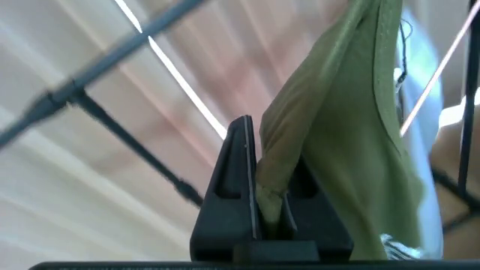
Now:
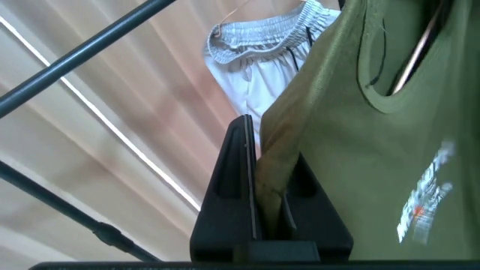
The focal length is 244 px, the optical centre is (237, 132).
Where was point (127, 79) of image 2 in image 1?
[205, 40]
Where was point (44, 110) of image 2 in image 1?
[129, 68]
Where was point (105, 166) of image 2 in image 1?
[176, 126]
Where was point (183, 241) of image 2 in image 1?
hidden
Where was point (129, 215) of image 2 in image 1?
[192, 173]
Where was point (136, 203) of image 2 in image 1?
[200, 163]
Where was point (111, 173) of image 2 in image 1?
[180, 133]
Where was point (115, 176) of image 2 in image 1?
[183, 136]
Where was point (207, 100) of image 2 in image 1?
[279, 66]
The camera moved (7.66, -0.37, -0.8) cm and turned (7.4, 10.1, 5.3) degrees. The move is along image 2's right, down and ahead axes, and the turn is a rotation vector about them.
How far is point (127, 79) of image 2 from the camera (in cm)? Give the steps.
In image 1: (205, 40)
Lens distortion: small
Corrected for the turn = (205, 40) rotated by (-7.4, -10.1, -5.3) degrees = (155, 77)
Disparity in x = 155 - 127 = 28 px
Pixels from centre = 155 - 237 = -82 px
Depth = (focal length * move right - pixels from centre * move ahead) / disparity = (244 * 7.66 - (-82) * (-0.8)) / 28 = (1869.04 - 65.6) / 28 = 1803.44 / 28 = 64.4 cm
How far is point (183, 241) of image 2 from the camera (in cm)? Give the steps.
In image 1: hidden, so can't triangulate
Estimated depth ~ 97.2 cm
